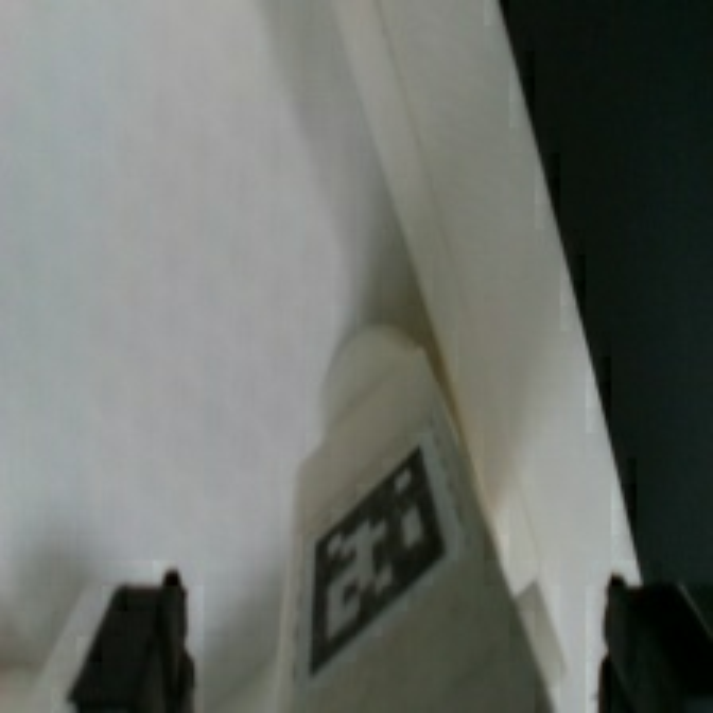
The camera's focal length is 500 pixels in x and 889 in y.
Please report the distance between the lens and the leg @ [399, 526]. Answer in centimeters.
7.4 centimeters
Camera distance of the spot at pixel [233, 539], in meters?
0.137 meters
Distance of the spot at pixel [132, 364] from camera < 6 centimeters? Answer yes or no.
no
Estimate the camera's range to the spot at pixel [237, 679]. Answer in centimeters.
14.3 centimeters
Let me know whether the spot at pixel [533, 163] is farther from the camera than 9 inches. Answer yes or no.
no
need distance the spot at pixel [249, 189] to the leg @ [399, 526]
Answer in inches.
2.7 inches
